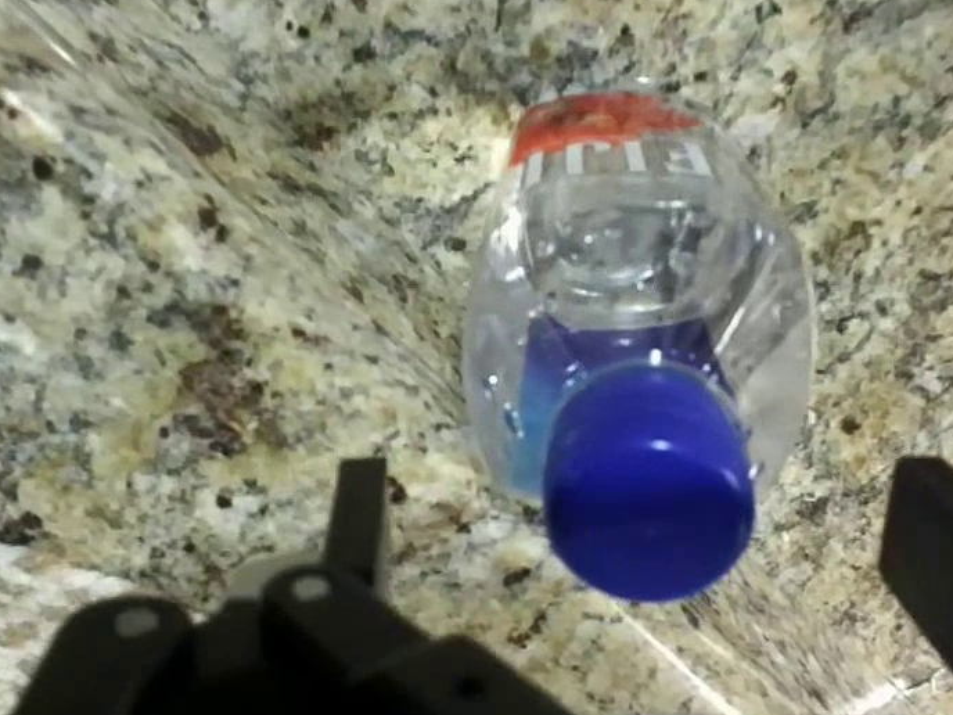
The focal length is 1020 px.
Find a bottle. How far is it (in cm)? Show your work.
Location: (630, 266)
Edges: (470, 299), (807, 392)
Apparent span = sqrt((807 - 470)^2 + (392 - 299)^2) = 350 px
True span: about 6.8 cm
Depth = focal length * true span / apparent span = 1020 * 6.8 / 350 = 19.8 cm
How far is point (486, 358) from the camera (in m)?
0.20
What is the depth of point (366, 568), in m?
0.13
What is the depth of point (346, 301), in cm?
22.2
